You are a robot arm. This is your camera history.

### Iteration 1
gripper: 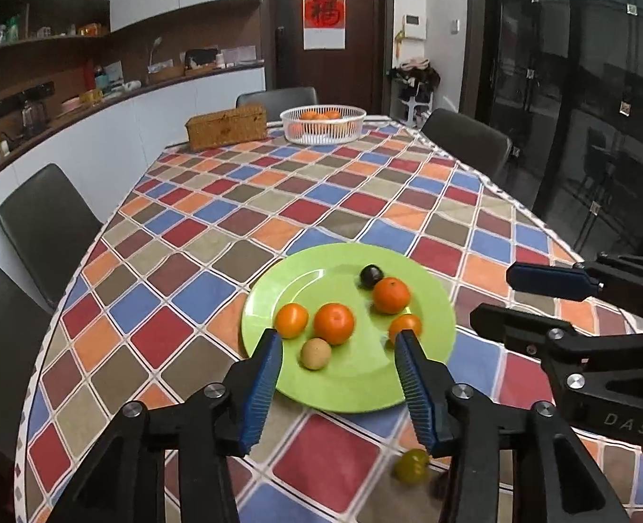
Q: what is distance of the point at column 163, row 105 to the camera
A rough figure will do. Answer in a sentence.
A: Relative to the camera, the point at column 163, row 105 sits at a depth of 148 cm.
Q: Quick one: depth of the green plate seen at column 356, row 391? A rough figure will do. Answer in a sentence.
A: The green plate seen at column 356, row 391 appears at a camera distance of 23 cm.
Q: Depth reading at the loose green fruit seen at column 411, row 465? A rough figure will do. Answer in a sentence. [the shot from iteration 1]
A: The z-distance from the camera to the loose green fruit seen at column 411, row 465 is 17 cm.
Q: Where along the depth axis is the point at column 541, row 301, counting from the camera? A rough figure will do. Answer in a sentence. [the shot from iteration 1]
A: The camera sees the point at column 541, row 301 at a depth of 30 cm.

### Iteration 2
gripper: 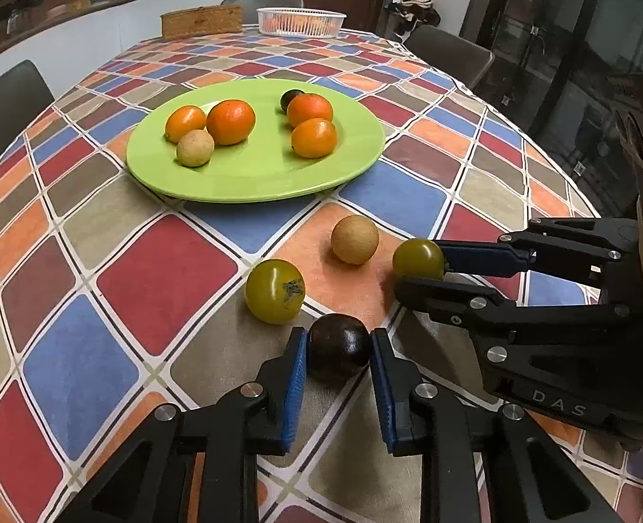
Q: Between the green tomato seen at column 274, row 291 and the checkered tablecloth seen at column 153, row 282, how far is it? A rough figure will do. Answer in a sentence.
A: In the real scene, the checkered tablecloth seen at column 153, row 282 and the green tomato seen at column 274, row 291 are separated by 7 cm, point to point.
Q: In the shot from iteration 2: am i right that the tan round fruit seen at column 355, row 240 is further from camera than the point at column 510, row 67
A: No
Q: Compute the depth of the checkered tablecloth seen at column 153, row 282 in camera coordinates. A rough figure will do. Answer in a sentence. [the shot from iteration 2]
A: The distance from the camera to the checkered tablecloth seen at column 153, row 282 is 14 cm.
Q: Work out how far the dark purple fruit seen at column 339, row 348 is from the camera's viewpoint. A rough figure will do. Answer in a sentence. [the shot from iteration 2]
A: From the lens, the dark purple fruit seen at column 339, row 348 is about 11 cm away.
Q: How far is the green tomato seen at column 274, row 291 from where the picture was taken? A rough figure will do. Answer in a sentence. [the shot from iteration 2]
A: The picture puts the green tomato seen at column 274, row 291 at a depth of 12 cm.
